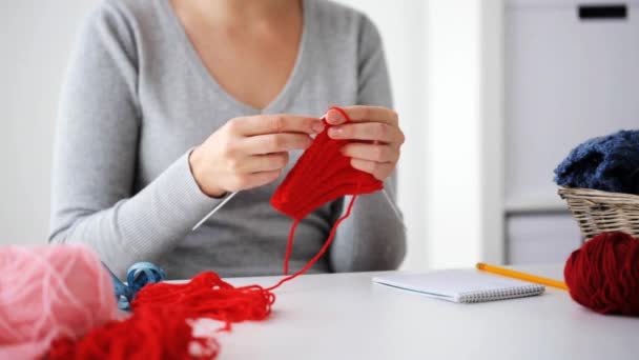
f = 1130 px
1. Determine whether the yellow pencil is wider than 0.02m.
A. No B. Yes
A
2. How far away does the yellow pencil sit from the point where this was shot?
A. 0.60m B. 1.29m C. 2.76m
B
